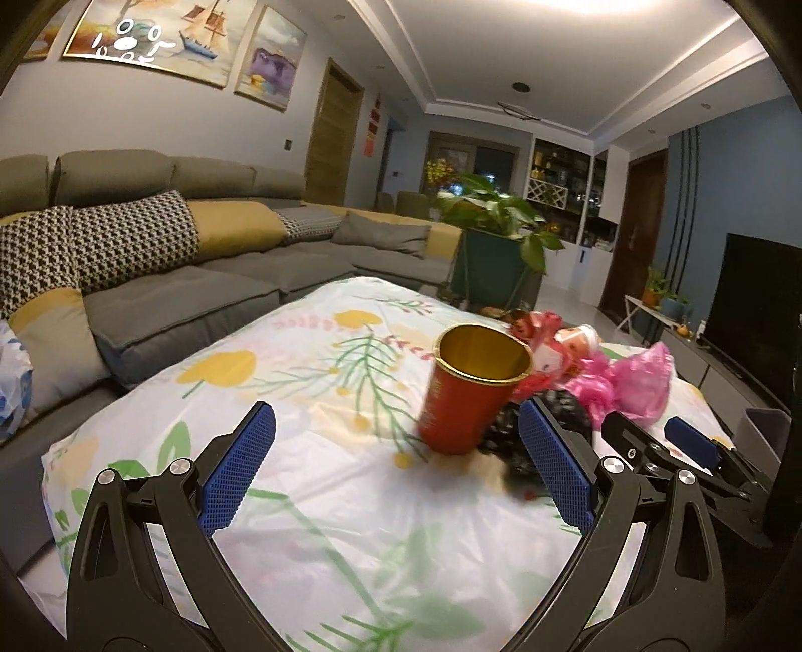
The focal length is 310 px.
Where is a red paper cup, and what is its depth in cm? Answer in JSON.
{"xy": [471, 391], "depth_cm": 17.4}
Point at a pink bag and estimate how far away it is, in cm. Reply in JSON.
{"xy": [631, 386], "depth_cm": 25.1}
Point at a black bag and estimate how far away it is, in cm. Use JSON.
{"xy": [507, 436], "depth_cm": 21.7}
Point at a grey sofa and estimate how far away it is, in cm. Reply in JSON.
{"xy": [176, 275], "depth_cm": 89.2}
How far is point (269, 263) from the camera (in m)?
1.276
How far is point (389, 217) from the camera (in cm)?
227.4
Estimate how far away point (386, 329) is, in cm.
37.6
